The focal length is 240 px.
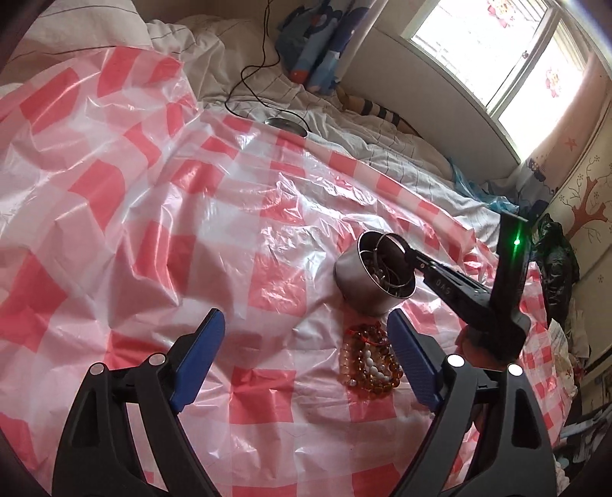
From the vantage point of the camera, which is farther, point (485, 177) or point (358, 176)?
point (485, 177)

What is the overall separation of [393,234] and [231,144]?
0.956 feet

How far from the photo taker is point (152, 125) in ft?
0.733

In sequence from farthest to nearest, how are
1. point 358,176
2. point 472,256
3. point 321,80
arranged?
point 321,80, point 472,256, point 358,176

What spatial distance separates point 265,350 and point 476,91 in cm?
155.7

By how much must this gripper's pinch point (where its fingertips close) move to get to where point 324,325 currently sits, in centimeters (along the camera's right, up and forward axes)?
(2.1, -4.1, 9.6)

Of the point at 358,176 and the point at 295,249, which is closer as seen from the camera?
the point at 295,249

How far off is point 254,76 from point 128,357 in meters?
0.681

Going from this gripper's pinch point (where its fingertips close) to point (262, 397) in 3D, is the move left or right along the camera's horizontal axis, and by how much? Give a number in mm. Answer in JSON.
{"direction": "left", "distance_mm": 32}

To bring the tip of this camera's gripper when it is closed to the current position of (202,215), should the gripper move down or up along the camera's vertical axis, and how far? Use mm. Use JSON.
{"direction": "up", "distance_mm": 69}

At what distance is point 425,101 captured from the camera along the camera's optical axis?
796 mm

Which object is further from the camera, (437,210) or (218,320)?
(437,210)

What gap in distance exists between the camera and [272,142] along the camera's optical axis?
411mm

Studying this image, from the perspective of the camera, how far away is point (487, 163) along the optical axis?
3.147 ft

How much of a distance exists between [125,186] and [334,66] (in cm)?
75.6

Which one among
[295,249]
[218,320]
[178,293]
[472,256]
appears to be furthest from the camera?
[472,256]

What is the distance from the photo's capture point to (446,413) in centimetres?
4.5

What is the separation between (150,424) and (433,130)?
1.227 metres

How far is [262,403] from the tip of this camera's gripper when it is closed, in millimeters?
96

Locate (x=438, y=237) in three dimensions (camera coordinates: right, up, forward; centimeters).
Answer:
(31.5, 2.6, 48.8)

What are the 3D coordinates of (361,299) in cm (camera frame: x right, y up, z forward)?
(6.6, -5.8, 26.2)

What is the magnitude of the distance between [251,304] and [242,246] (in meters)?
0.057

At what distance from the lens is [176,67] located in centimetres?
23.2

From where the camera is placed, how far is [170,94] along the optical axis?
10.47 inches

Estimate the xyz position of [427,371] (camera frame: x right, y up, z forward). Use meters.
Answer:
(0.045, -0.045, 0.069)

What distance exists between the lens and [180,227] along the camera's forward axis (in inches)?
7.96

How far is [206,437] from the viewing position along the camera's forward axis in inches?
4.59
